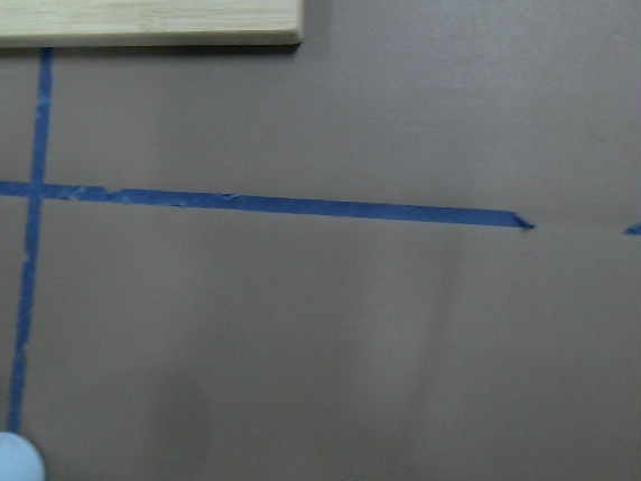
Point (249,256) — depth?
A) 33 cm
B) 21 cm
A)
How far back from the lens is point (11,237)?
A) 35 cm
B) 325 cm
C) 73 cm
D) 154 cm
A)
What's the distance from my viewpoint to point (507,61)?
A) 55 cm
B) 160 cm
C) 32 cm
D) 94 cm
C)
